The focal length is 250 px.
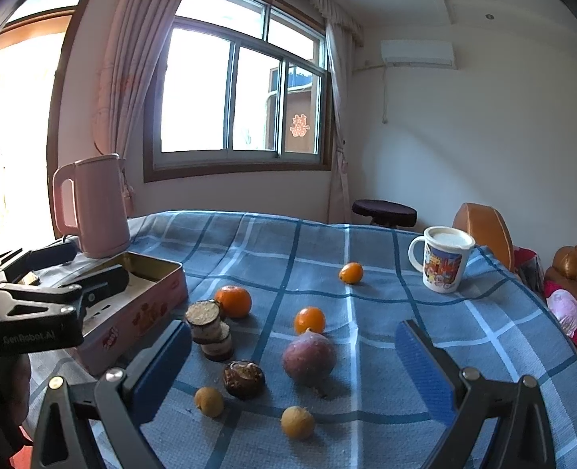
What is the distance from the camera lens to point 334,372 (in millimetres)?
210

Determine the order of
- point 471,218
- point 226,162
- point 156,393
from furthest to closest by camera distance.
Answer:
point 226,162 → point 471,218 → point 156,393

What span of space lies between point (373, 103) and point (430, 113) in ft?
2.11

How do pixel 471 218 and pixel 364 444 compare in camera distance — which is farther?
pixel 471 218

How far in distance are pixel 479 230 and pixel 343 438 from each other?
1300 mm

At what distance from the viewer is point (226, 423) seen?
0.492 ft

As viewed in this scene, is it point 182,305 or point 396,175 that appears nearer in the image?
point 182,305

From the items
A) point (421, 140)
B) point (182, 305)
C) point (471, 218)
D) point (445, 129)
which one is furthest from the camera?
point (421, 140)

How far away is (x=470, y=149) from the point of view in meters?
1.76

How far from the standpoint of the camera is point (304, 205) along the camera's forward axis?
2314 millimetres

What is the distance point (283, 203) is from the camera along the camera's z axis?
2.08m

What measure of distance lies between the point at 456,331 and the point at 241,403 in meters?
0.29

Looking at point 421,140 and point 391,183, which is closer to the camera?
point 421,140

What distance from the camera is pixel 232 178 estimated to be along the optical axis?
1600 mm

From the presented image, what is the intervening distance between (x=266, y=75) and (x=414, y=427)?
2.16 meters

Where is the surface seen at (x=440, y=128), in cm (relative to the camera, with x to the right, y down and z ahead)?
(148.8, -108.0, 191.1)

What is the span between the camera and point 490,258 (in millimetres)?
368

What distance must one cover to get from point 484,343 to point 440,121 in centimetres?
243.9

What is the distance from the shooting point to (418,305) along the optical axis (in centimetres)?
32.5

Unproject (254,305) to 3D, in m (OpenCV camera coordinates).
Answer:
(-0.047, 0.097, 0.321)

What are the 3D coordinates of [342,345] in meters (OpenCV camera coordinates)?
(0.060, 0.123, 0.247)

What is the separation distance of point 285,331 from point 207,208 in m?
1.36

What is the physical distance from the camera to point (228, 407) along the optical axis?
16.7 cm
